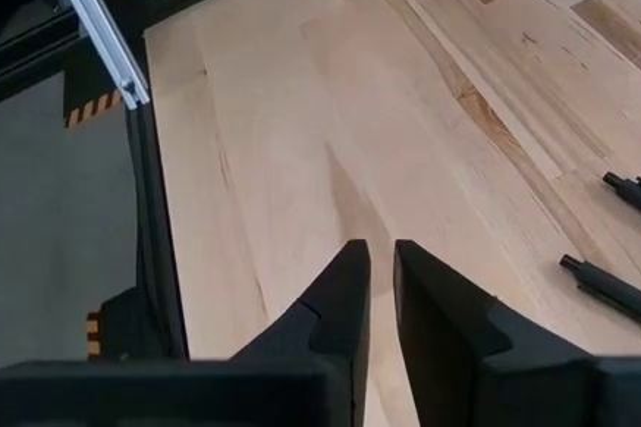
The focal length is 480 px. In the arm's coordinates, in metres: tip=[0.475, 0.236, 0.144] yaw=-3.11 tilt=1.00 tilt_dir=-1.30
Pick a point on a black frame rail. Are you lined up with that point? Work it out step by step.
Black frame rail: pixel (167, 251)
Going straight down, the gripper lands at: (472, 379)
Offset right in the picture ≈ -0.182 m
Offset up in the picture ≈ 0.087 m
Picture right, in the arm's axes = (cos(yaw), sin(yaw)) = (cos(-3.11), sin(-3.11)) = (-1.000, -0.032)
Picture up, in the arm's axes = (-sin(yaw), cos(yaw)) = (0.032, -1.000)
Move = offset right × picture right + offset up × picture up = -0.182 × (-1.000, -0.032) + 0.087 × (0.032, -1.000) = (0.185, -0.081) m
Goal = tip + move = (0.475, 0.236) + (0.185, -0.081) = (0.660, 0.155) m
Distance to move = √(0.185² + (-0.081)²) = 0.202 m
Lined up (within 0.02 m)? 0.202 ≥ 0.02, so no
